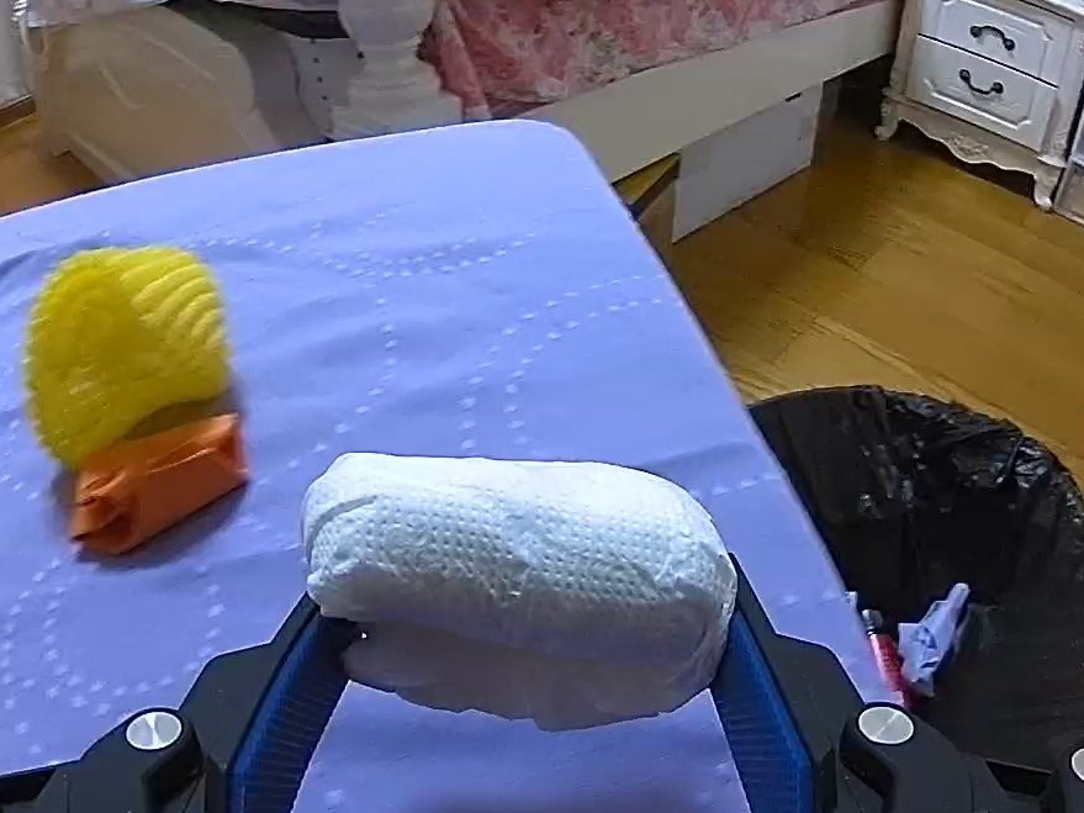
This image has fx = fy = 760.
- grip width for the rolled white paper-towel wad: 5.7 cm.
